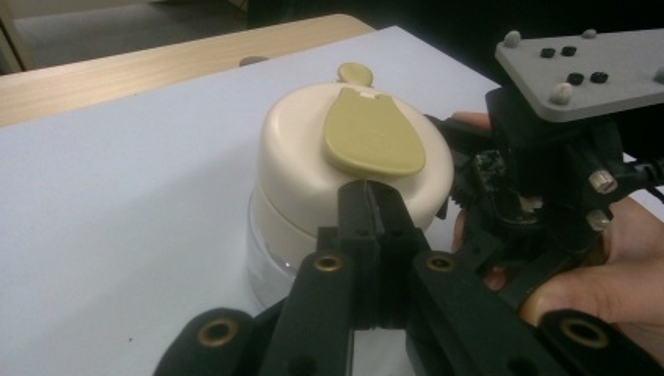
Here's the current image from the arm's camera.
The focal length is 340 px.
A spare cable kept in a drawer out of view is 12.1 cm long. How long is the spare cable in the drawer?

The spare cable is 12.1 cm long.

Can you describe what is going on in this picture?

A clear container with a cream top and a green flap stands on a white surface, with black gripper parts in front of it. On the right, a person's hand is next to a black device with a grey plate on top. Part of a light wooden surface shows in the background.

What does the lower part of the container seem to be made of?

It seems to be made of clear plastic or glass.

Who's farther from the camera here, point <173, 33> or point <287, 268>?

Point <173, 33>.

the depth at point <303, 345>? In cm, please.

5 centimeters.

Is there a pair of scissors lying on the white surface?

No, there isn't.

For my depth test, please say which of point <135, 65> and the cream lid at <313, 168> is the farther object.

Point <135, 65>.

